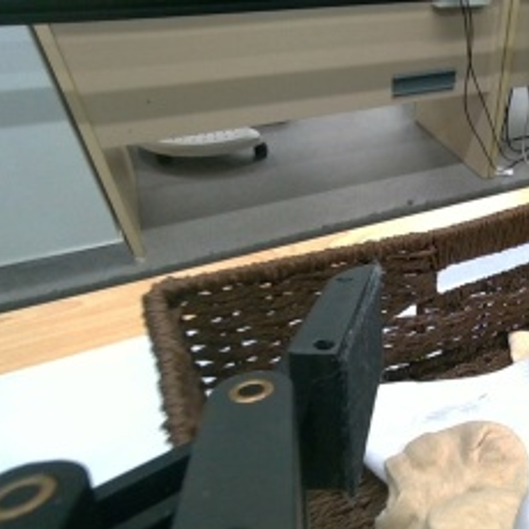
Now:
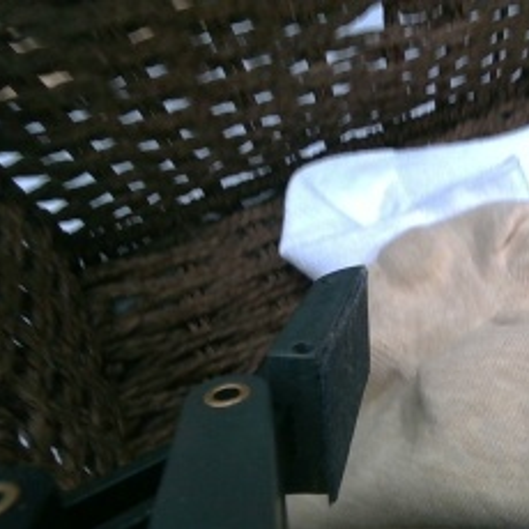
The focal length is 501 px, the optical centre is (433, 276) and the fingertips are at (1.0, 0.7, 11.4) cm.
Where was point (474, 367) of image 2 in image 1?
[456, 510]
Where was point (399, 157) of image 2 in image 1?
[418, 385]
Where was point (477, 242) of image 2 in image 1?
[462, 444]
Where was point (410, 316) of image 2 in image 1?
[423, 485]
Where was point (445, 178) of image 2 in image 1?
[445, 402]
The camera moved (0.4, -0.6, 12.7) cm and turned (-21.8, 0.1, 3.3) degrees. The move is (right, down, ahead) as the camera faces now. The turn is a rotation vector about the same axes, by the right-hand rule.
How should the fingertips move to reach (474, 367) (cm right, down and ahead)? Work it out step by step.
Match in image 1: (456, 510)
Lens distortion: small
Without the rotation = (456, 510) rotated by (21.8, -0.1, -3.3) degrees = (460, 303)
Disparity in y = 303 - 367 = -64 px
Pixels from centre = 303 - 276 = 27 px
Depth = (focal length × move down - pixels from centre × move ahead) / disparity = (501 × (-0.6) - 27 × 12.7) / (-64) = (-300.6 - 342.9) / (-64) = -643.5 / (-64) = 10.1 cm
Right of the camera = (x - centre x) × depth / focal length = (474 - 433) × 10.1 / 501 = 0.8 cm
Down from the camera = (y - centre y) × depth / focal length = (367 - 276) × 10.1 / 501 = 1.8 cm
Offset = (right, down, depth) - fingertips = (0.8, 1.8, 10.1) - (1.0, 0.7, 11.4) = (-0.2, 1.1, -1.3) cm
Between the fingers? yes
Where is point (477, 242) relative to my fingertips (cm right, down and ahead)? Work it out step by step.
Match in image 1: (462, 444)
Lens distortion: small, but the point shifts too little to triangulate reliably
Estimated depth ≈ 14.8 cm
Right of the camera = (x - centre x) × depth / focal length = (477 - 433) × 14.8 / 501 = 1.3 cm
Down from the camera = (y - centre y) × depth / focal length = (242 - 276) × 14.8 / 501 = -1.0 cm
Offset = (right, down, depth) - fingertips = (1.3, -1.0, 14.8) - (1.0, 0.7, 11.4) = (0.3, -1.7, 3.4) cm
Between the fingers? no
